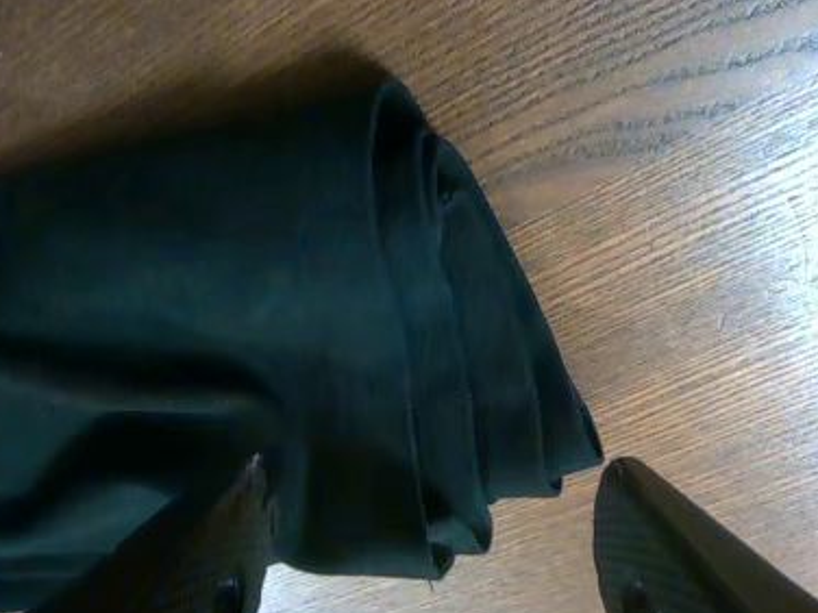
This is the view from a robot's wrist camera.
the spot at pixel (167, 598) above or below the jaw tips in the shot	below
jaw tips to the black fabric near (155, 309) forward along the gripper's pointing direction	8 centimeters
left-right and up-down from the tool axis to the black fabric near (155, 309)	7 centimeters to the left / 2 centimeters down
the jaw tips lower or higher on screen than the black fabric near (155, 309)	lower
